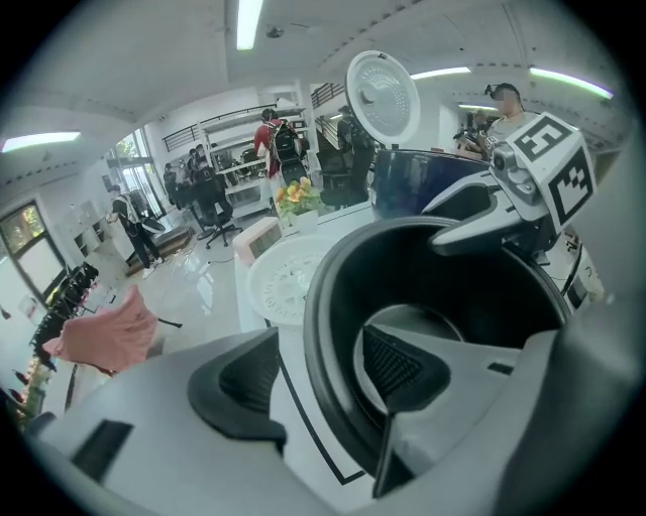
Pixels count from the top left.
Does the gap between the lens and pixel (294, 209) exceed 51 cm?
no
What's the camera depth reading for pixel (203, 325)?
Estimated at 111.8 cm.
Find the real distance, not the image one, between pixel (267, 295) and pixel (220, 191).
About 227.1 cm.
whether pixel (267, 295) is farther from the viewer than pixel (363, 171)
no
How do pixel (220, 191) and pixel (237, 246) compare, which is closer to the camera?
Pixel (237, 246) sits closer.
